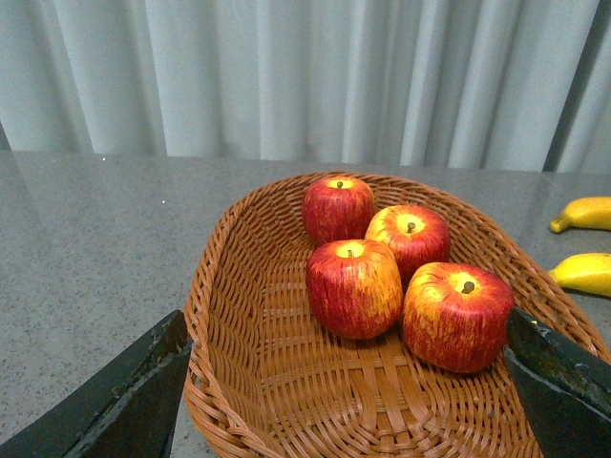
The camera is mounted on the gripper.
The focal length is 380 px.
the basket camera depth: 24.3cm.
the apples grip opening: 6.5cm.
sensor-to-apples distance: 24.8cm.
